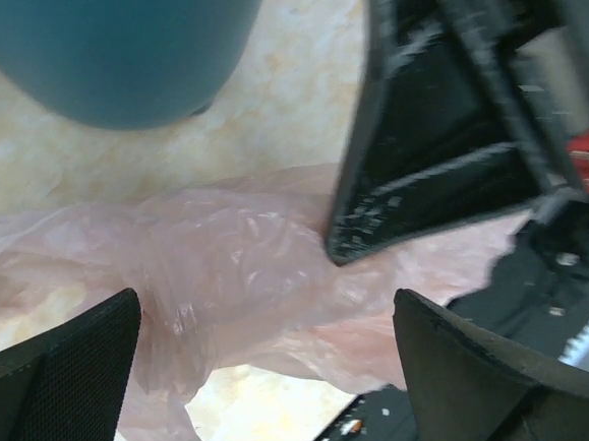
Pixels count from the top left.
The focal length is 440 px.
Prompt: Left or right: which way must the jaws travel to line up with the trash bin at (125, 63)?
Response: Left

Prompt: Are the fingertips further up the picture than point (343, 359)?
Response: Yes

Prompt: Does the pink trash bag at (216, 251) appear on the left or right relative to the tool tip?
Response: Left

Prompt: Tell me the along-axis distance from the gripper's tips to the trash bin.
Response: 141 millimeters

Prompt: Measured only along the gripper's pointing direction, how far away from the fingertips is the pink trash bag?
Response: 29 millimeters

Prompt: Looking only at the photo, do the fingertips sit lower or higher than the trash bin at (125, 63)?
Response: Lower

